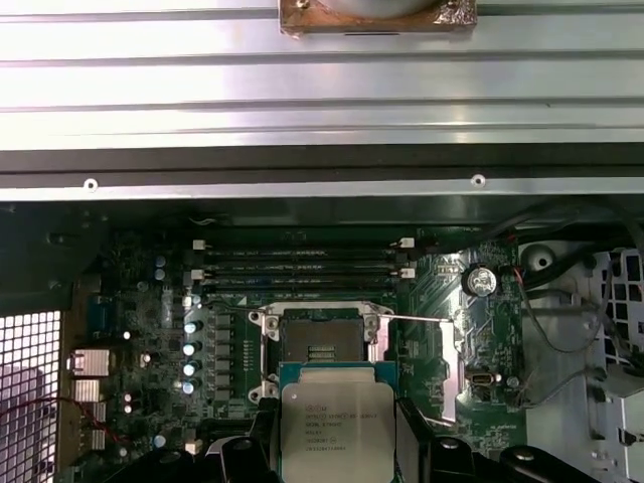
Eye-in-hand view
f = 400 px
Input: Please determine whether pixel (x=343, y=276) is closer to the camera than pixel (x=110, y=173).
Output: no
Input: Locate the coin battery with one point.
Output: (x=481, y=279)
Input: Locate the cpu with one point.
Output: (x=335, y=428)
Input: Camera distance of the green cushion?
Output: can't see any green cushion
